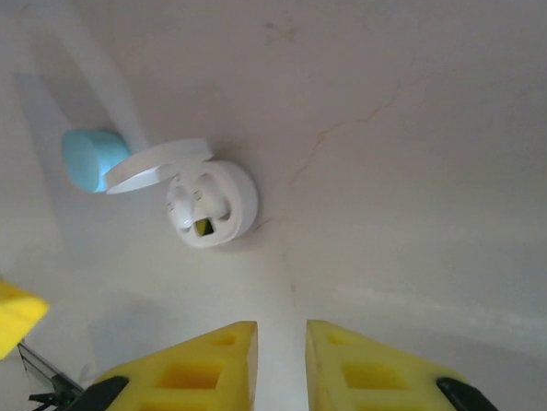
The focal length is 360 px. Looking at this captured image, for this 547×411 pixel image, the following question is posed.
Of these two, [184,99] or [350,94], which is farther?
[184,99]

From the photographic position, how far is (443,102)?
0.115 meters

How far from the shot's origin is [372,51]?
0.126 m

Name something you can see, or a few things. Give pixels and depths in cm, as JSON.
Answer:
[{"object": "case", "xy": [212, 205], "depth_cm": 17.3}]

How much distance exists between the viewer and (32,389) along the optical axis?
2.326 feet

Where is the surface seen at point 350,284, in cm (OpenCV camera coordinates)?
(3.3, 3.4, 15.6)

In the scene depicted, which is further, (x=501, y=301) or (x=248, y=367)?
(x=501, y=301)

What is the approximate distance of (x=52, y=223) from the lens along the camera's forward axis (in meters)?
0.389

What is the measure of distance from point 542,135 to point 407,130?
0.039 metres

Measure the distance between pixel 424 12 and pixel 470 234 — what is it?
7.3 cm

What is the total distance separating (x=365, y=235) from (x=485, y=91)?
6.6 cm

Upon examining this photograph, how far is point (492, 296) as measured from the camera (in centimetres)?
12.0

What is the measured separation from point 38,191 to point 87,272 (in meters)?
0.113

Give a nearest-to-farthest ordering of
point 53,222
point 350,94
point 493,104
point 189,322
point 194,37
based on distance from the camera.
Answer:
point 493,104, point 350,94, point 194,37, point 189,322, point 53,222

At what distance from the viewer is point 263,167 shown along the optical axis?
0.172 metres

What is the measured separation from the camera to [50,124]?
32.6cm

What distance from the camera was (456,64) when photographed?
0.361 ft

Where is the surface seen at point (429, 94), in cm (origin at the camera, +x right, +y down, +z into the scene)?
(5.1, -3.6, 11.7)
